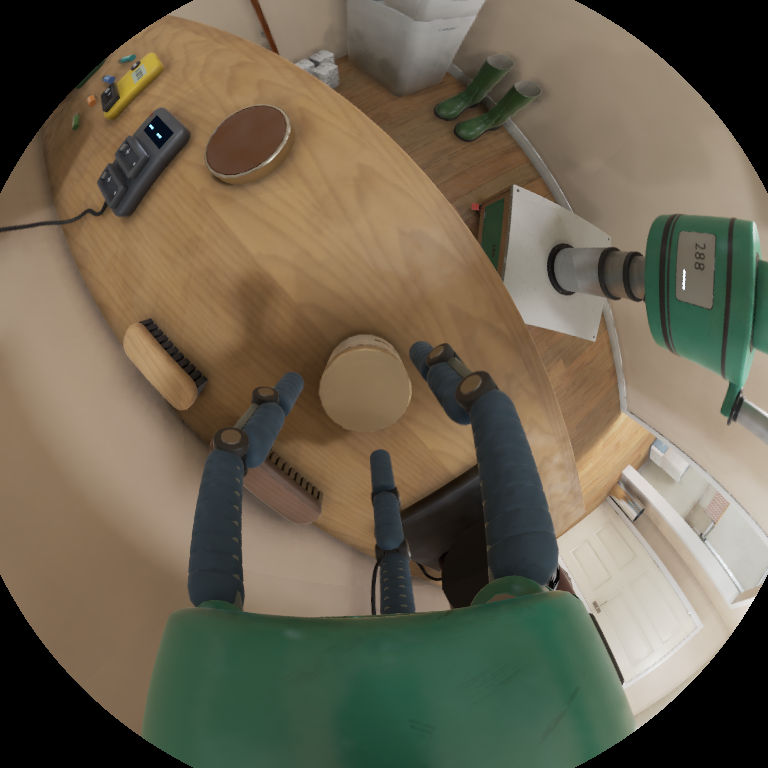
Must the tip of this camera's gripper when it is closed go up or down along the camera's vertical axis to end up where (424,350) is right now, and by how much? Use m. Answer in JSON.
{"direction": "up", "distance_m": 0.034}

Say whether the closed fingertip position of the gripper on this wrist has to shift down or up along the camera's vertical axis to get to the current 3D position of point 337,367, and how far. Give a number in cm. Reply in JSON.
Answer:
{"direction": "up", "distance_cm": 2.7}

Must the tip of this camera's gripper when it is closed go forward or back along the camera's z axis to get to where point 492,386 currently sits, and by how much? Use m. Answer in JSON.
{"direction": "back", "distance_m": 0.085}

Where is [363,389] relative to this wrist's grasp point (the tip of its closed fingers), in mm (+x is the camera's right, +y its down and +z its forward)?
(-2, -11, 22)

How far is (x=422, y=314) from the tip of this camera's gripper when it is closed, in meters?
0.107

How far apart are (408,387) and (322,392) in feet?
0.208

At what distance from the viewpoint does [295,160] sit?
0.513ft

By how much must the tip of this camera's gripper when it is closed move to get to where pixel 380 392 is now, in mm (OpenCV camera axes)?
(10, -9, 24)

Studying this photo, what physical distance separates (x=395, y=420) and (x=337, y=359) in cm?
6.6

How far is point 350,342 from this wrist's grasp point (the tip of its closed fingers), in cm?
6.2

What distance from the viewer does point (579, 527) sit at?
6.495ft

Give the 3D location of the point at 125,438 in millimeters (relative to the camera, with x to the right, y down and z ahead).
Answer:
(-255, 54, 159)

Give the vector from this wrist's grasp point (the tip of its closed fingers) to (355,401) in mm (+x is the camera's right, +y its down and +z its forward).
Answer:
(-9, -2, 25)

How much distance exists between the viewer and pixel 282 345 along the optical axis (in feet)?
0.729

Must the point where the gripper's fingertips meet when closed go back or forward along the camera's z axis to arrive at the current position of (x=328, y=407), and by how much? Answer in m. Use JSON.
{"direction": "forward", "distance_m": 0.025}

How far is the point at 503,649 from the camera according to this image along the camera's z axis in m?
0.014

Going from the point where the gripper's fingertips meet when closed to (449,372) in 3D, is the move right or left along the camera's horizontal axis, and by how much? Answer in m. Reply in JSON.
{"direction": "right", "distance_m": 0.040}

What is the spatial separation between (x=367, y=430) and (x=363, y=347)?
6.6 cm

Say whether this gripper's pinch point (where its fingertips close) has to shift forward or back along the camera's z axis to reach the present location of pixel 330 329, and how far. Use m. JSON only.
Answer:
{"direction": "forward", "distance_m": 0.055}

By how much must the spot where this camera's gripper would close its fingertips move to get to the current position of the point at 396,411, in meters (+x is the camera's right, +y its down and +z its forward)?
(0.022, 0.006, 0.031)
